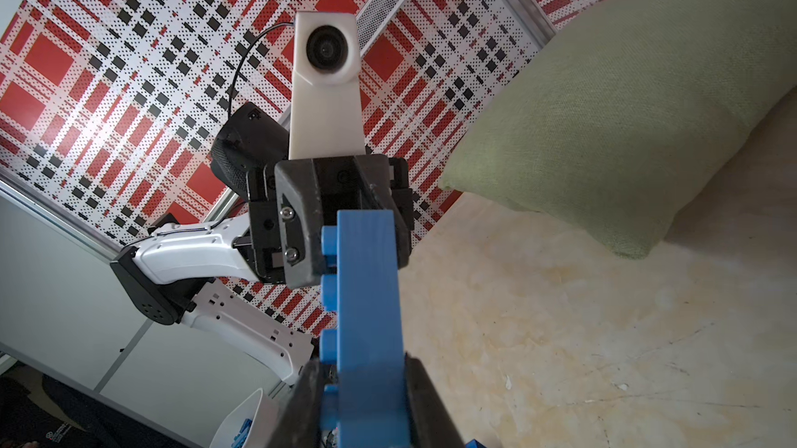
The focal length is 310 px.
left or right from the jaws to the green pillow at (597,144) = right
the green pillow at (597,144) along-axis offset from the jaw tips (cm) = 25.2
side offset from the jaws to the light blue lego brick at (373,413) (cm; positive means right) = 0.3
